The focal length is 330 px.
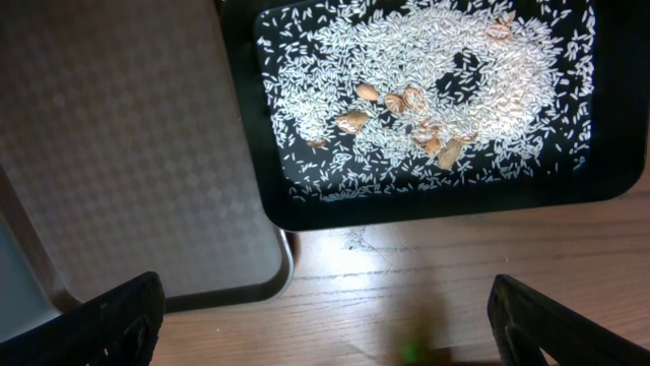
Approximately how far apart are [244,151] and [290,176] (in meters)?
0.048

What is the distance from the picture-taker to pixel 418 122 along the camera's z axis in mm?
265

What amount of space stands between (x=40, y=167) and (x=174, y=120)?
0.541ft

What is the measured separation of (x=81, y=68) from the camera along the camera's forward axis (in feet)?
0.980

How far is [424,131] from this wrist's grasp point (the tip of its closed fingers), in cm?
20.4

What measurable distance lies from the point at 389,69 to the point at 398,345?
26.7cm

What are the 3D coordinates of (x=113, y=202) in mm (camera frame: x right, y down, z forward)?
(-214, 22, 336)

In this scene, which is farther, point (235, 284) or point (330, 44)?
point (235, 284)

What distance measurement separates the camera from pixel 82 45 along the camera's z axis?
0.958 ft

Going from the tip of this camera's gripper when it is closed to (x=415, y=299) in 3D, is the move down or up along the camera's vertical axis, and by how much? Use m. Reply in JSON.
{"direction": "down", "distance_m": 0.079}

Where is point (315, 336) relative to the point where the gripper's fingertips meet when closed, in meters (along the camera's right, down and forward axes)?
(-0.007, 0.129, 0.253)

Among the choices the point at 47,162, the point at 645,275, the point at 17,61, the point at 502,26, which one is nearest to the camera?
the point at 502,26

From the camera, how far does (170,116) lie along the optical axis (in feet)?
0.984

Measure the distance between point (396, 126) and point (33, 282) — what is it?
0.432 meters

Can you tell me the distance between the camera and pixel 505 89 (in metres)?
0.248

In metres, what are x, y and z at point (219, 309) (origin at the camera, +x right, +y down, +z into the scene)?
(-0.110, 0.139, 0.356)

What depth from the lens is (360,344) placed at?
0.342 meters

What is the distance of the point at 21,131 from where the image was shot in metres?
0.327

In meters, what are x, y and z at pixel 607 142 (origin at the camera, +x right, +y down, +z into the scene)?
(0.216, -0.029, 0.246)

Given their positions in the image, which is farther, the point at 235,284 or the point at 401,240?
the point at 235,284

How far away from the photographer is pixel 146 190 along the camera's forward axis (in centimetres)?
32.6

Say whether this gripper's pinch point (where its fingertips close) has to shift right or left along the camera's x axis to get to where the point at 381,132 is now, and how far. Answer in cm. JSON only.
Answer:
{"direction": "right", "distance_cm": 5.0}

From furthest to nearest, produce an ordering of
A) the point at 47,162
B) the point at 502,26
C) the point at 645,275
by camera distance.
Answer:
the point at 47,162, the point at 645,275, the point at 502,26

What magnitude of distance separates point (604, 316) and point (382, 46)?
0.309m

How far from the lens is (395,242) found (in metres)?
0.303

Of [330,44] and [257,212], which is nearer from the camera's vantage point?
[330,44]

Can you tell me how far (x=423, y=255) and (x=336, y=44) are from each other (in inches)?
7.85
